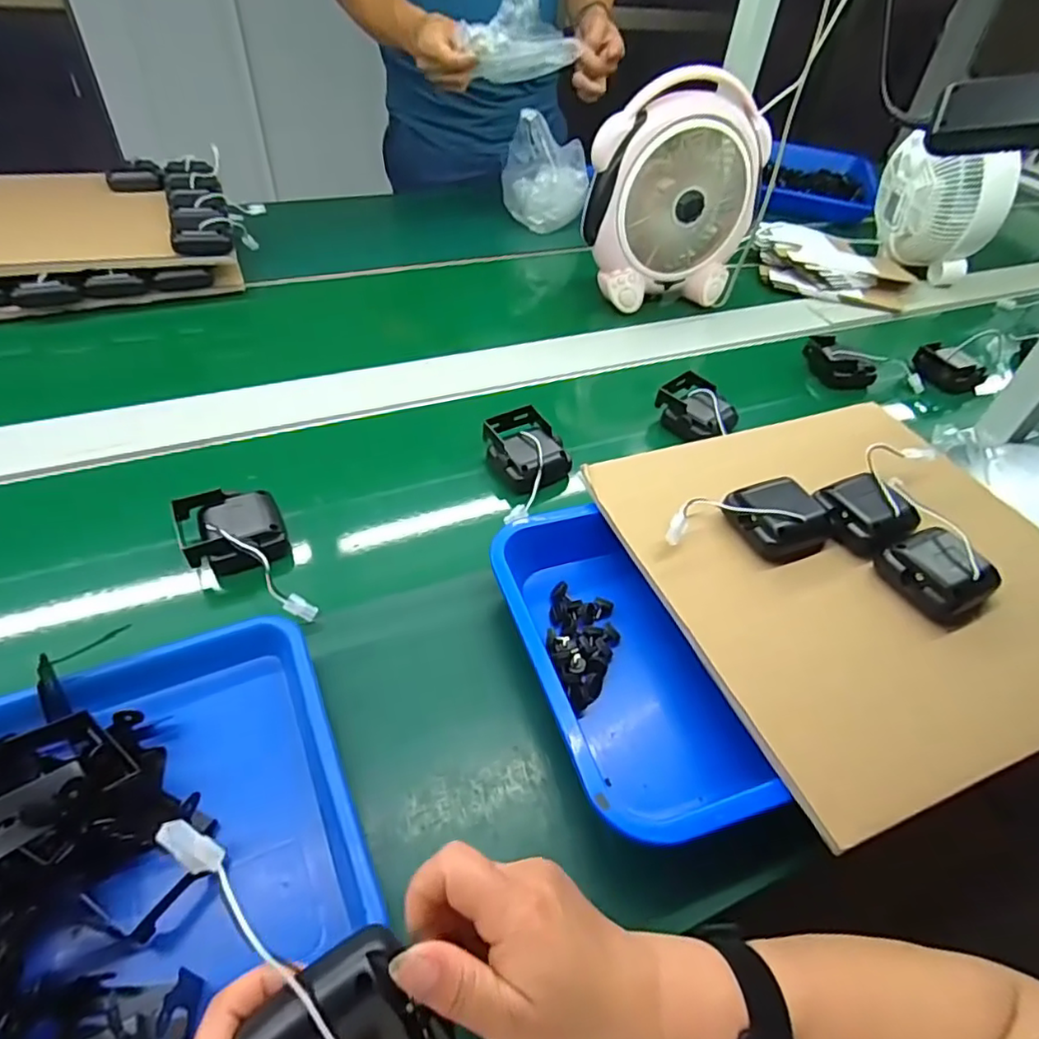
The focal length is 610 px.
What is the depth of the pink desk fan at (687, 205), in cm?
81.4
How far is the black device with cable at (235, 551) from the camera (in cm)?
50.6
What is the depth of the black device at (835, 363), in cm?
79.1
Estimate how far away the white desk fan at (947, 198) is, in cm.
99.0
